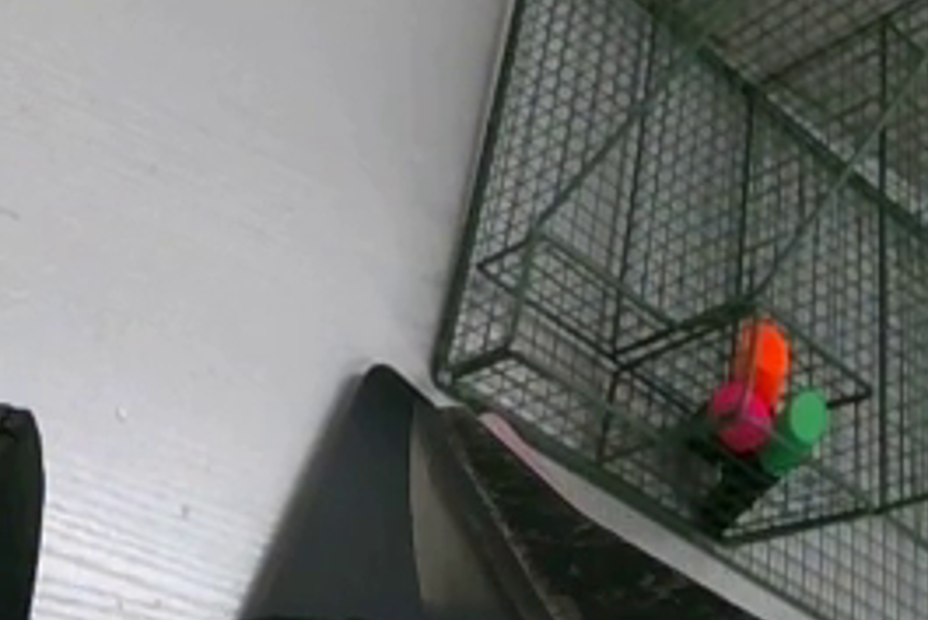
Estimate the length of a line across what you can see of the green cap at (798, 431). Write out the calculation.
True size: about 3.8 cm
Edges: (775, 475), (819, 394)
Size in the image = sqrt((819 - 775)^2 + (475 - 394)^2) = 92 px
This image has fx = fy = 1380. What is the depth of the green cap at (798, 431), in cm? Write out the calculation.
Depth = focal length * true size / size in the image = 1380 * 3.8 / 92 = 57.0 cm
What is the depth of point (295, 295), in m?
0.551
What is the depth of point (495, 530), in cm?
10.3
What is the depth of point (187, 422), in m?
0.500
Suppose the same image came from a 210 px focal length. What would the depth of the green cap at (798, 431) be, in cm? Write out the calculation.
Depth = focal length * true size / size in the image = 210 * 3.8 / 92 = 8.7 cm
